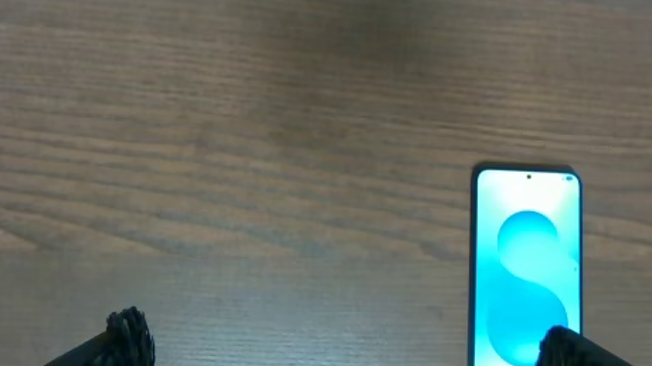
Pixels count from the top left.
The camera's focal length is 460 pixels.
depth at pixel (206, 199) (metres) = 0.296
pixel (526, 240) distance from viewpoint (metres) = 0.298
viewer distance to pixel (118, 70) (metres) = 0.302
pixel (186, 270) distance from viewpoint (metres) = 0.291
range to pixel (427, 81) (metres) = 0.314
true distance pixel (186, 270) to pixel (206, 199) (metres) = 0.046
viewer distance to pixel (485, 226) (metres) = 0.298
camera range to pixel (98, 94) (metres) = 0.299
